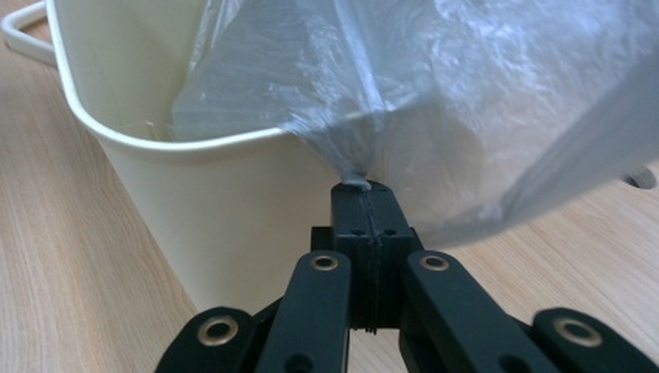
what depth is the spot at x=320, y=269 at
About 0.068 m from the camera.
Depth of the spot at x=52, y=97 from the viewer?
0.274 m or so.
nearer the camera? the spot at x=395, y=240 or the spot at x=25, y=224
The spot at x=395, y=240, by the look of it.
